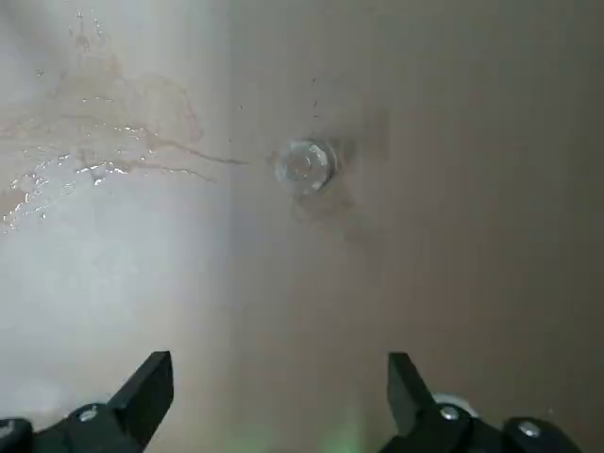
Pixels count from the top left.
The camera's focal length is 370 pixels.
The actual distance between the spot at pixel (266, 225) and the flask at (304, 165) is close to 115 mm.
Along the camera's viewing axis, the flask at (304, 165) is 588 mm out.
The spot at pixel (85, 82) and the spot at pixel (454, 293) sit about 697 mm from each other.
From where the picture was taken, the spot at pixel (454, 293) is about 607 mm away.
